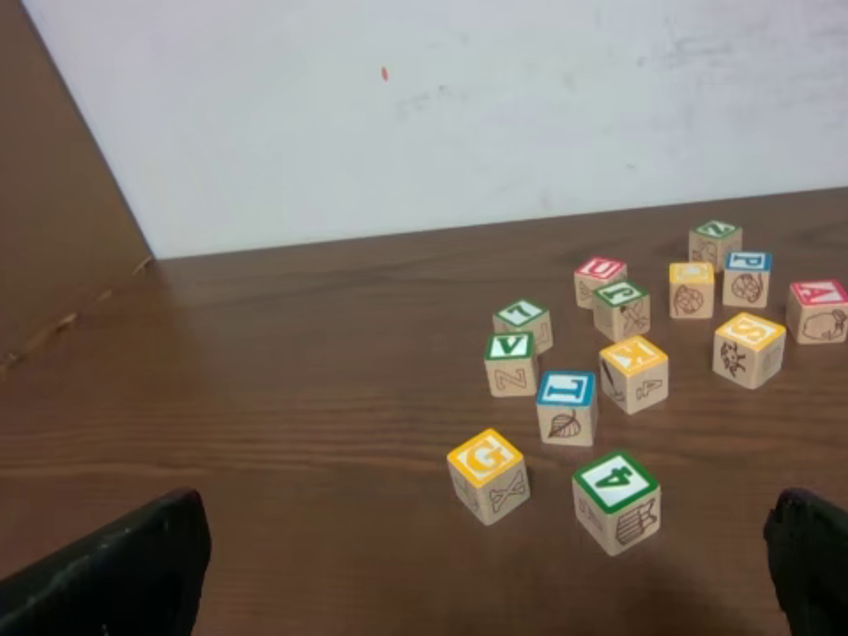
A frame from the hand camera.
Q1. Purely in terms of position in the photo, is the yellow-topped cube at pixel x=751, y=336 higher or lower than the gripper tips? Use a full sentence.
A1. In the photo, the yellow-topped cube at pixel x=751, y=336 appears higher than the gripper tips.

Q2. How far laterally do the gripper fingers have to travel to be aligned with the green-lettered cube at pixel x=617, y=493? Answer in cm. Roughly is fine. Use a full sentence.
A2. Lining my fingers up with the green-lettered cube at pixel x=617, y=493 takes a sideways move of 6 centimeters to the right.

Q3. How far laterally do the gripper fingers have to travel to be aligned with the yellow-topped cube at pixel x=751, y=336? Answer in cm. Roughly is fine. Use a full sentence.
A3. Lining my fingers up with the yellow-topped cube at pixel x=751, y=336 takes a sideways move of 16 centimeters to the right.

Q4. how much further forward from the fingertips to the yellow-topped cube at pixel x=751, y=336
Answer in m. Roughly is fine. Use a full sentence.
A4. The approach-axis offset between the TCP and the yellow-topped cube at pixel x=751, y=336 is 0.23 meters.

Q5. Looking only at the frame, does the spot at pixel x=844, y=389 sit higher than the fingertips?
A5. Yes.

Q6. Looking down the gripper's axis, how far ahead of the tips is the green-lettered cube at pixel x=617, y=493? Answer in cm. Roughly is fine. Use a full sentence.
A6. Only counting the approach direction, the green-lettered cube at pixel x=617, y=493 is forward of the fingertip plane by 13 centimeters.

